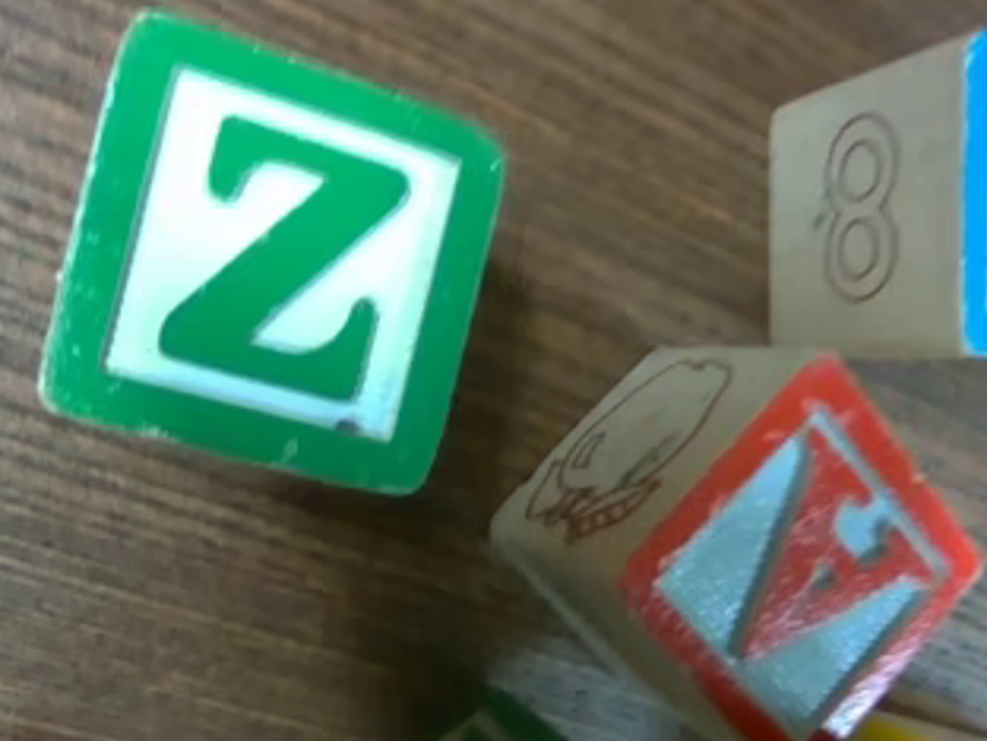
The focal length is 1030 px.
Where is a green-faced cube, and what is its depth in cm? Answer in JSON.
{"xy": [292, 194], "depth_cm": 7.9}
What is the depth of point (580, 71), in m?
0.11
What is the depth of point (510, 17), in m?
0.11
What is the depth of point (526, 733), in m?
0.10
